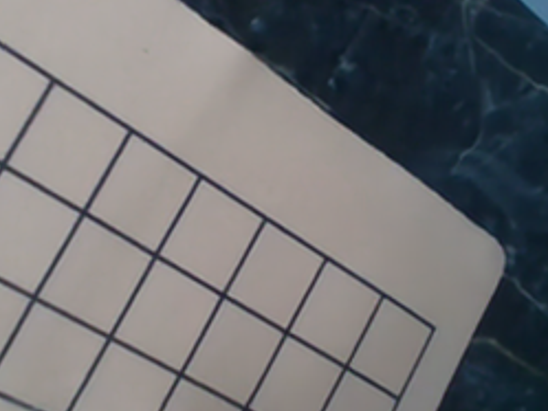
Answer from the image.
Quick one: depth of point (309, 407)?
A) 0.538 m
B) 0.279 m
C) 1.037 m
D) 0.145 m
B) 0.279 m

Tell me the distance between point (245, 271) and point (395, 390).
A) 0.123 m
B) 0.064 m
B) 0.064 m

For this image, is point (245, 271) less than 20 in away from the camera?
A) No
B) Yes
B) Yes

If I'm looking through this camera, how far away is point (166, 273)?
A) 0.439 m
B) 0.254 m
B) 0.254 m

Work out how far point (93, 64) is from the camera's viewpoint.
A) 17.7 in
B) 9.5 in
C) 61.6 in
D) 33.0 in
B) 9.5 in

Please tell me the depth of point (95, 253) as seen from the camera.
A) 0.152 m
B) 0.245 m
B) 0.245 m

